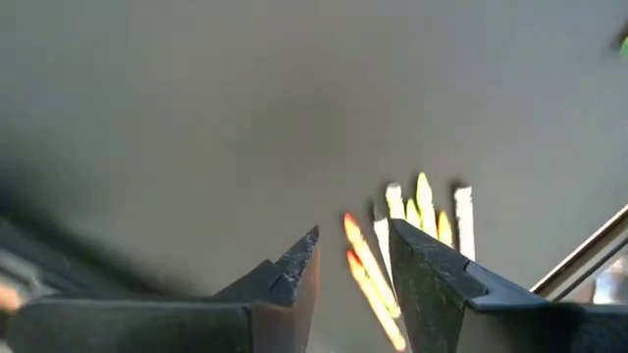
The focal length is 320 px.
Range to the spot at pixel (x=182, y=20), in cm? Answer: About 15.6 cm from the camera.
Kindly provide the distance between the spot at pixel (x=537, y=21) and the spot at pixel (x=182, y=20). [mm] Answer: Looks like 198 mm.
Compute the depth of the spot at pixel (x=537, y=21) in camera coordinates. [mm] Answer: The camera is 183 mm from the spot at pixel (x=537, y=21).
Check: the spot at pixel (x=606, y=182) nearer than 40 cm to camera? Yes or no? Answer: yes
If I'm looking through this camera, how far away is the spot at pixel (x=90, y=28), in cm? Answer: Roughly 15.1 cm from the viewpoint.
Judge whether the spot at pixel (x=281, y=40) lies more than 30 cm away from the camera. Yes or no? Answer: no
